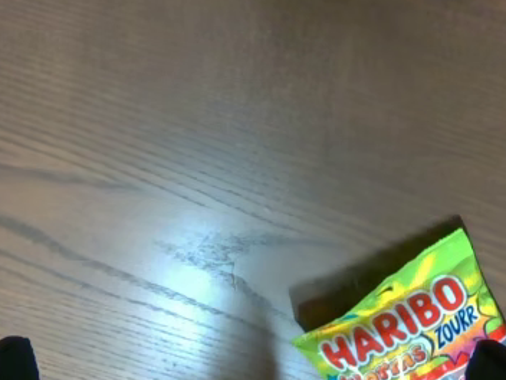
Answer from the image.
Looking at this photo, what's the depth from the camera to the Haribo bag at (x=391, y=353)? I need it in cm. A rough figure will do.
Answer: It's 32 centimeters away.
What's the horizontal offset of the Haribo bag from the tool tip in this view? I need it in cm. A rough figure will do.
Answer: Approximately 10 centimeters to the right.
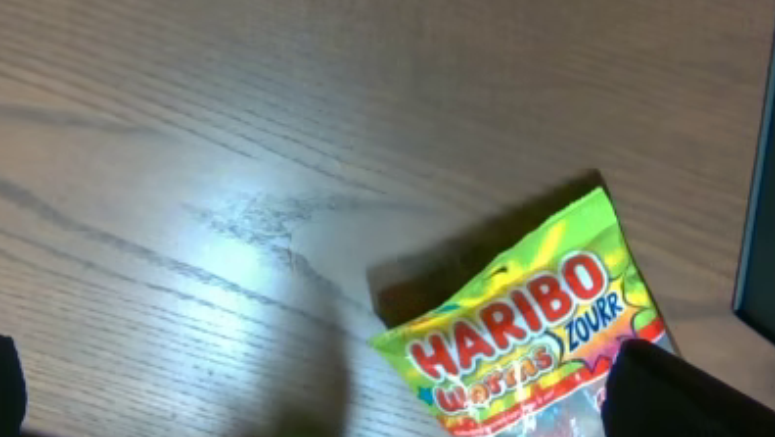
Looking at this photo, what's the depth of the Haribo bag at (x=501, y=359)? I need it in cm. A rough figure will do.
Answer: It's 32 centimeters away.
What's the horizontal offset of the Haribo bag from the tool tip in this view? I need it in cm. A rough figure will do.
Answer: Approximately 10 centimeters to the right.
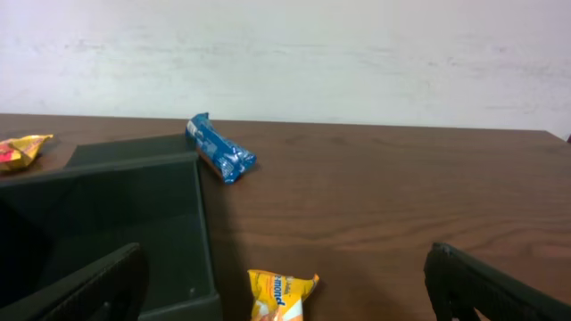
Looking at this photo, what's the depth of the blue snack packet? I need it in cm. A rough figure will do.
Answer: It's 42 centimeters away.
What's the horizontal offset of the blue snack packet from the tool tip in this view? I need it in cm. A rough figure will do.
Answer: Approximately 8 centimeters to the left.
